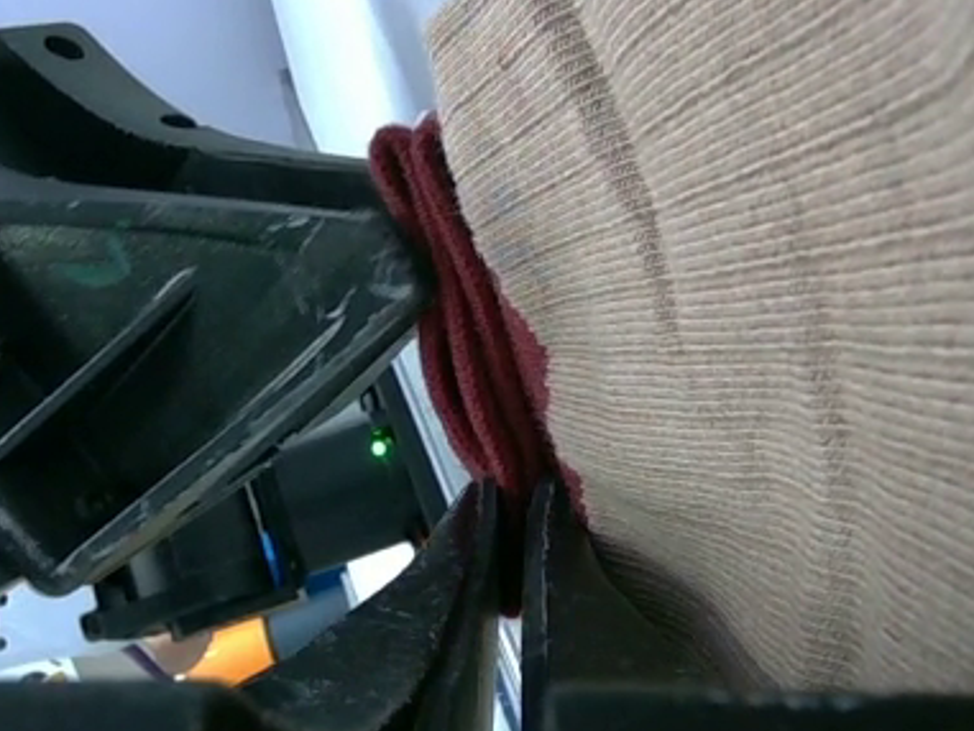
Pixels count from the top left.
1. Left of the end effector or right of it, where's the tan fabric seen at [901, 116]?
right
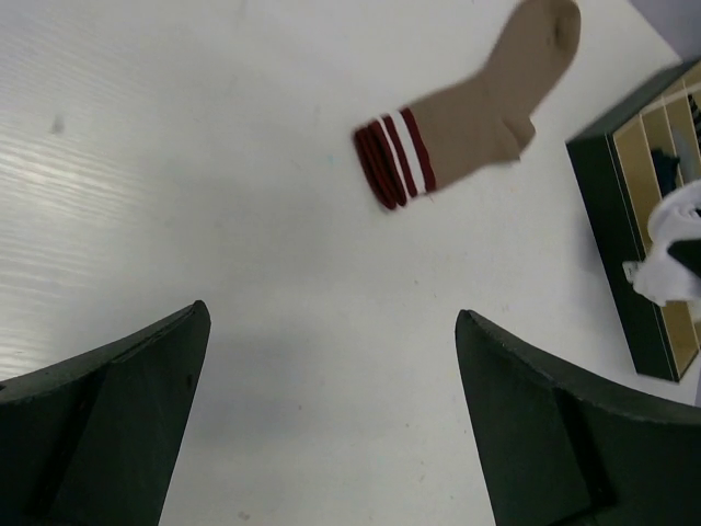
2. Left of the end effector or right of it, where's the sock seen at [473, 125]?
right
